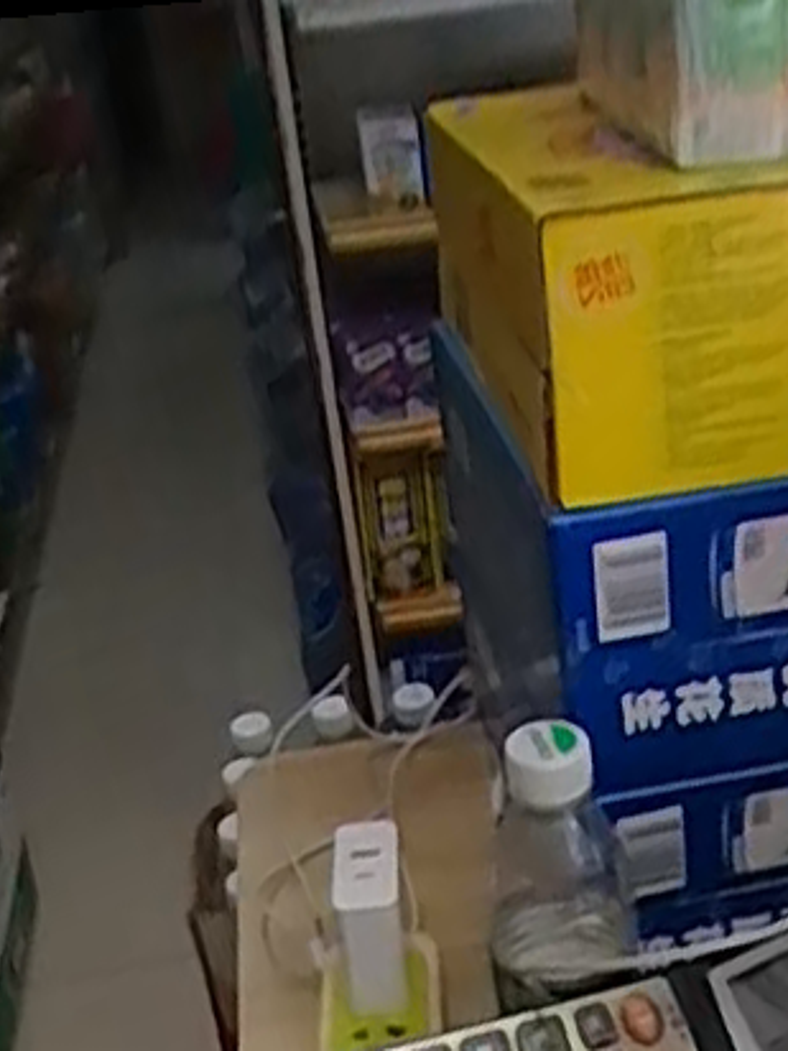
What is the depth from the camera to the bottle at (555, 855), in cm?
57.5
